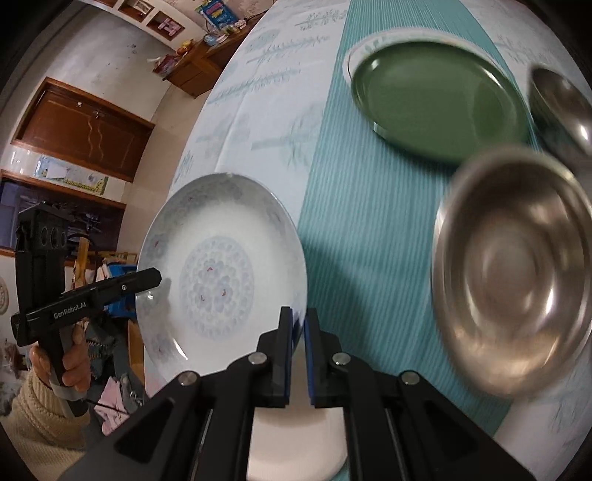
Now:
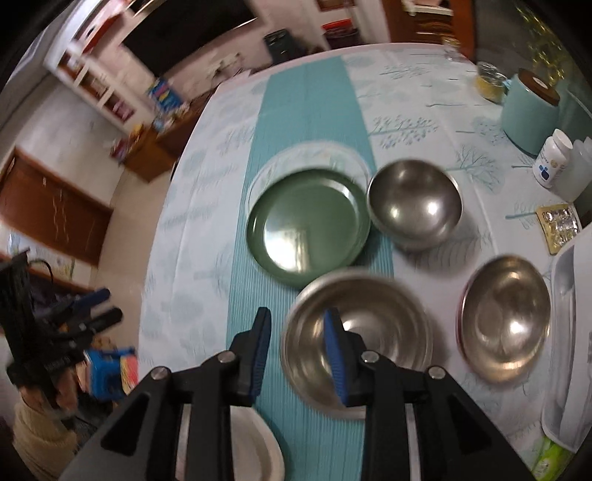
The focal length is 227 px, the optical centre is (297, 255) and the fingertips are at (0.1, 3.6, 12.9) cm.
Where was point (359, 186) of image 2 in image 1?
[508, 76]
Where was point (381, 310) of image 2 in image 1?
[541, 227]
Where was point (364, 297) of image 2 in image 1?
[523, 202]
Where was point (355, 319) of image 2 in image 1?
[506, 236]
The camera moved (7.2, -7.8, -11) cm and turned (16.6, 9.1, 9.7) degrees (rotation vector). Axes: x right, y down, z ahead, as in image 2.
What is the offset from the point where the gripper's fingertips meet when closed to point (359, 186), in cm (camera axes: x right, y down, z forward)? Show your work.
Same point in image 1: (508, 76)
Lens distortion: too large to triangulate
Depth ≈ 28.1 cm
Right of the camera ≈ 8.3 cm
Down from the camera ≈ -9.1 cm
From the fingertips = (right, down, depth) - fingertips = (8.3, -9.1, 28.1) - (0.1, 3.6, 12.9) = (8.2, -12.7, 15.2) cm
Between the fingers? no
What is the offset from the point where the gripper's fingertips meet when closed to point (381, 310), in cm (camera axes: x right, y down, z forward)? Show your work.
Same point in image 1: (541, 227)
Lens distortion: too large to triangulate
Depth ≈ 22.6 cm
Right of the camera ≈ 9.0 cm
Down from the camera ≈ 5.9 cm
From the fingertips = (right, down, depth) - fingertips = (9.0, 5.9, 22.6) - (0.1, 3.6, 12.9) = (8.9, 2.3, 9.7) cm
Between the fingers? no
